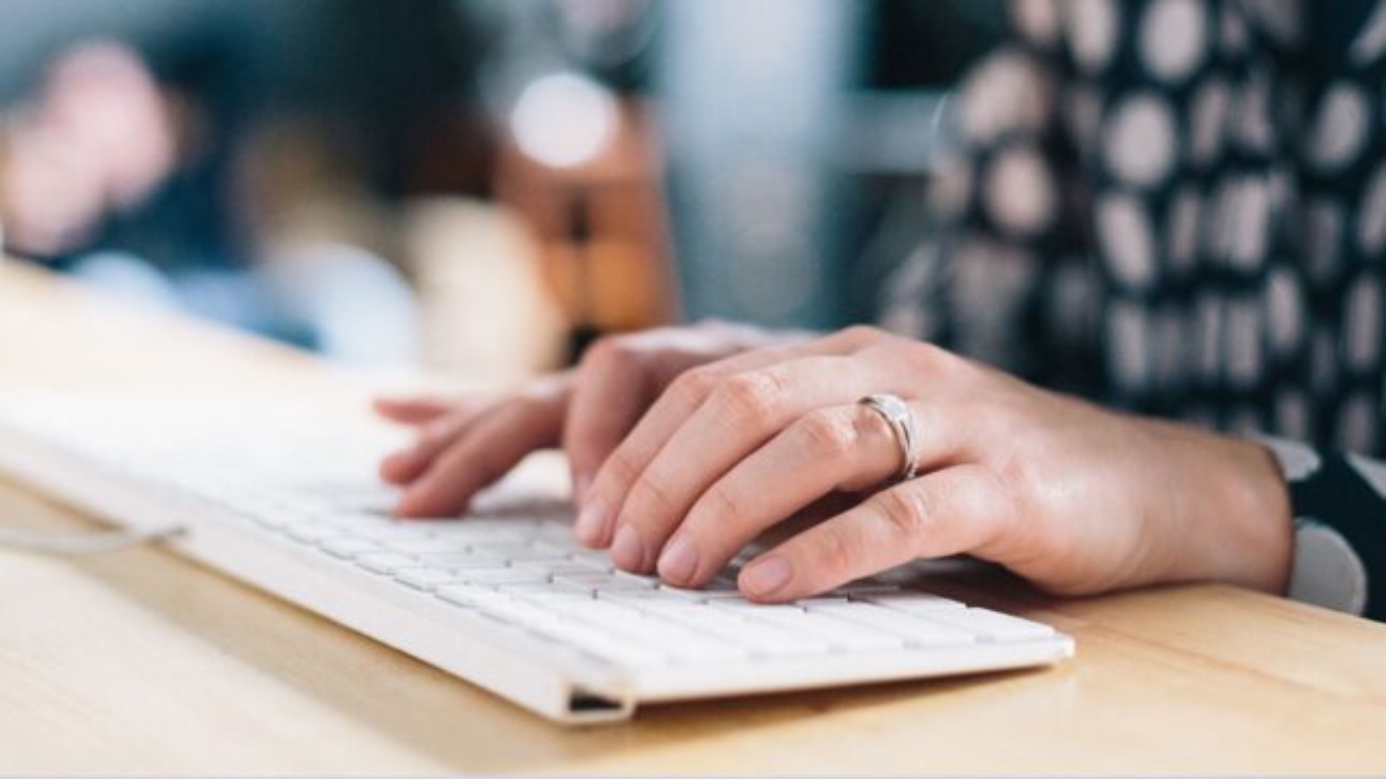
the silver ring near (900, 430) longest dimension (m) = 0.02
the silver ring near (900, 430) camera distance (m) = 0.58
